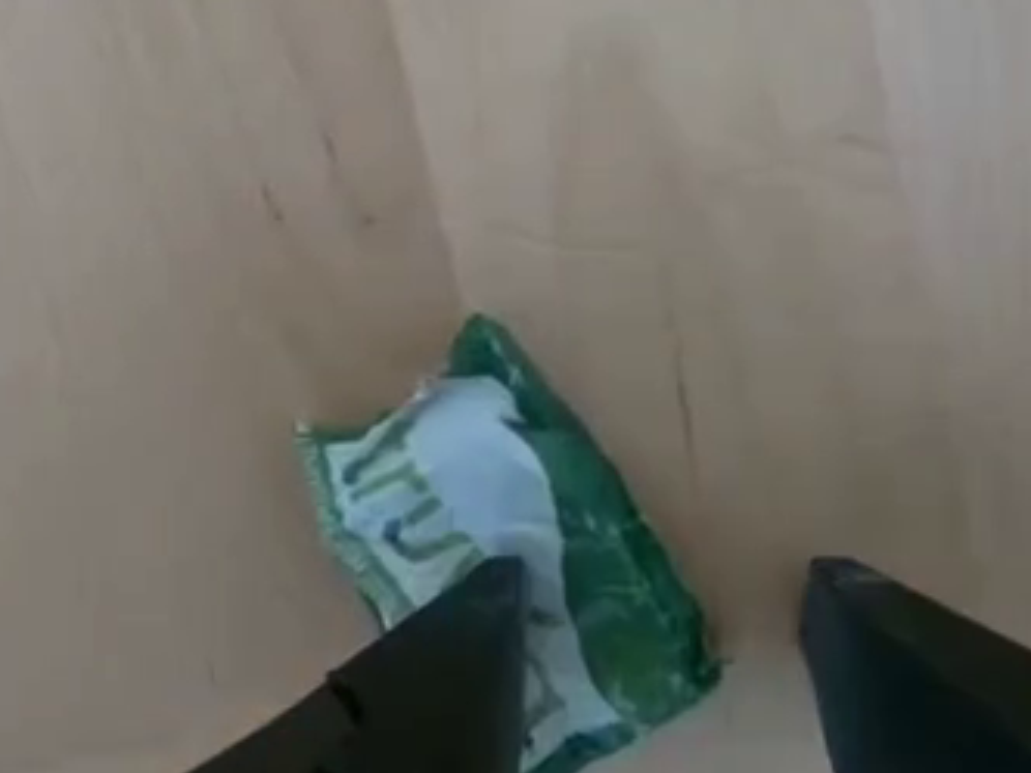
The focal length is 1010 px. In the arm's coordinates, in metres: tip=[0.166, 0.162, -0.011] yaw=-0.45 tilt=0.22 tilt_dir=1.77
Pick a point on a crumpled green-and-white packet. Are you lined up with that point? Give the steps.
Crumpled green-and-white packet: pixel (548, 519)
Going straight down, the gripper lands at: (667, 595)
Offset right in the picture ≈ -0.011 m
Offset up in the picture ≈ 0.010 m
Picture right, in the arm's axes = (cos(yaw), sin(yaw)) = (cos(-0.45), sin(-0.45)) = (0.900, -0.435)
Picture up, in the arm's axes = (-sin(yaw), cos(yaw)) = (0.435, 0.900)
Move = offset right * picture right + offset up * picture up = -0.011 * (0.900, -0.435) + 0.010 * (0.435, 0.900) = (-0.006, 0.014) m
Goal = tip + move = (0.166, 0.162) + (-0.006, 0.014) = (0.160, 0.176) m
Length of the move = sqrt((-0.006)^2 + 0.014^2) = 0.015 m
Lined up (within 0.02 m)? 0.015 < 0.02, so yes
